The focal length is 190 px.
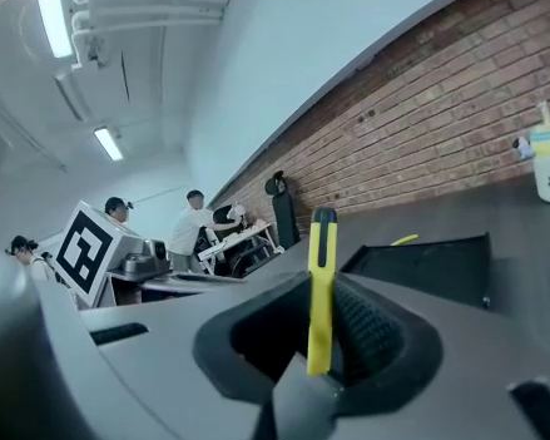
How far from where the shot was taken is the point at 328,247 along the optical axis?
11.3 centimetres

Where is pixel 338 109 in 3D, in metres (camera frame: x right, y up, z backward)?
(0.324, 0.588, -0.856)

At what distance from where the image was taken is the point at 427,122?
20.95 inches

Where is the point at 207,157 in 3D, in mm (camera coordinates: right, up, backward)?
(-1058, 915, -2800)

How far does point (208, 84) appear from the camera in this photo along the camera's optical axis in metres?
1.822

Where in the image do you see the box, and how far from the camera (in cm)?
(432, 267), 20.5 cm

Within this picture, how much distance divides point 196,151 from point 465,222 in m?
3.734

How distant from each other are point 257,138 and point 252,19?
889mm

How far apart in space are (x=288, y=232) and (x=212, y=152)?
176.2 centimetres

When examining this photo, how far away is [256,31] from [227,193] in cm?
233.5

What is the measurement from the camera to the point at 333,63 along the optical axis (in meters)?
0.634

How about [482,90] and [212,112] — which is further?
[212,112]

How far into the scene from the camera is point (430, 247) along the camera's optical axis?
0.787 feet

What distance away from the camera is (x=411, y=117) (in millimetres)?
578

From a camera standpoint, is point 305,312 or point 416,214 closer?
point 305,312

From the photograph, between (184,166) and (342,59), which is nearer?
(342,59)

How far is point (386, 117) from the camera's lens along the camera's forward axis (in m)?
0.670

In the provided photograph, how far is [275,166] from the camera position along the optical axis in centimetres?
159.4

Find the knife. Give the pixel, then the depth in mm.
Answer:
(320, 292), 112 mm
